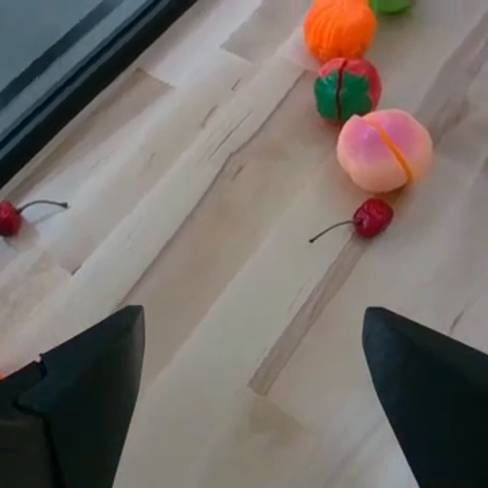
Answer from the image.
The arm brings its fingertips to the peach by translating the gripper 8.8 centimetres to the right, 2.7 centimetres up and 16.6 centimetres forward.
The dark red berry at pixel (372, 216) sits 18.3 centimetres from the gripper's fingertips.
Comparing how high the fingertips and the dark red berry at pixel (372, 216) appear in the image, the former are lower.
